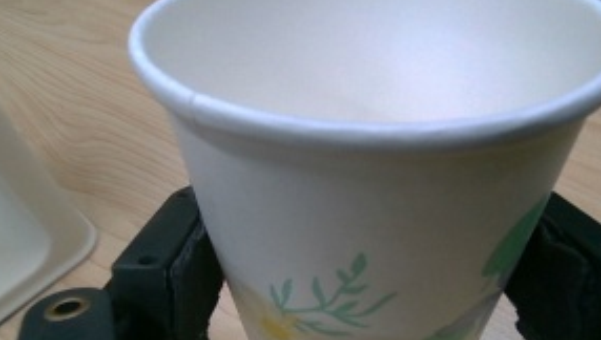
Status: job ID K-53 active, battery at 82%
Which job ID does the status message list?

K-53

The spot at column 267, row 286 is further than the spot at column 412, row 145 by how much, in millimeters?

23 mm.

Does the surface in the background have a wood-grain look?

Yes, it does.

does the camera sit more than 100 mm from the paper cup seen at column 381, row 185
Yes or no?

No.

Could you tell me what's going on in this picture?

A white cup with a green and yellow plant design sits between two black gripper fingers, above a light wood-grain surface with part of a pale object at the left.

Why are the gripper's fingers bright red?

The gripper's fingers aren't red; they're black.

